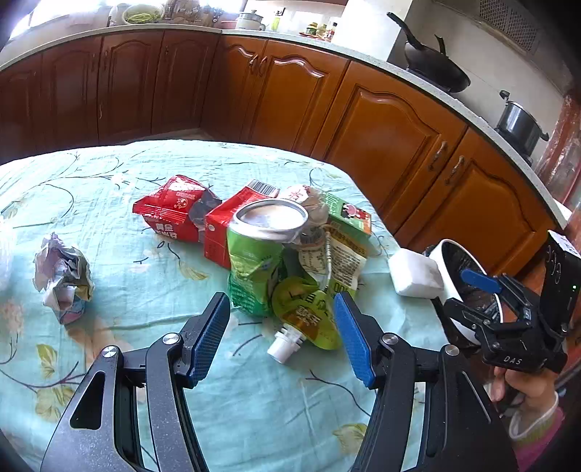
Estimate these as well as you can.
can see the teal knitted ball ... no
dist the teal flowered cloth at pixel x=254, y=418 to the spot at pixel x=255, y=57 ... 119.6 cm
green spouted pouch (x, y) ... x=309, y=320
